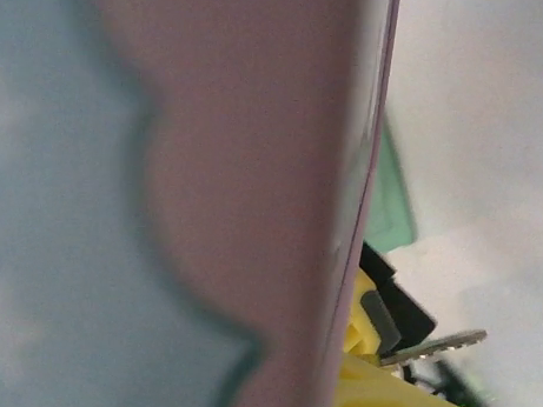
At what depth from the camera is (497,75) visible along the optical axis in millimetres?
259

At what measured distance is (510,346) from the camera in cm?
35.8

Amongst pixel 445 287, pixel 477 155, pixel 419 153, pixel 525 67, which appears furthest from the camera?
pixel 445 287

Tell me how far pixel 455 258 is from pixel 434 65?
0.601 feet

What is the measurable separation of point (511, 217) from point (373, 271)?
0.551 feet

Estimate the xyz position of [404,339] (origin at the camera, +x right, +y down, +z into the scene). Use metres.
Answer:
(0.048, 0.049, 0.163)

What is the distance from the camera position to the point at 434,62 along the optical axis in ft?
1.110

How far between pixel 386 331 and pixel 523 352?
0.903ft

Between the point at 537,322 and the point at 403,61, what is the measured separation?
238 millimetres

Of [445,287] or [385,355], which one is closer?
[385,355]

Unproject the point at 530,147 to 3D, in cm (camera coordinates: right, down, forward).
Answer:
(14.5, -3.1, 24.8)

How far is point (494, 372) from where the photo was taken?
41.3cm

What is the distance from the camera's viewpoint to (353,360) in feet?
0.276

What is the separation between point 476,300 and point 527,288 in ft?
0.338

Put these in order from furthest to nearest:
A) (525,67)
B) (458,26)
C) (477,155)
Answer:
(477,155) → (458,26) → (525,67)

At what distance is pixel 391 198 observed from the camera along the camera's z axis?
0.492m

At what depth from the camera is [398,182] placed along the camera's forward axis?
0.491 meters

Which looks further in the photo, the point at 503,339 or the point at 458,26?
the point at 503,339

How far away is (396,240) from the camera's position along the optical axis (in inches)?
20.12

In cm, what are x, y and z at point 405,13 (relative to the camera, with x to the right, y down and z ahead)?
(10.7, -15.2, 36.1)

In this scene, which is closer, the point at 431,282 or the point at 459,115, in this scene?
the point at 459,115

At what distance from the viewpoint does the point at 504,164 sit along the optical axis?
283mm
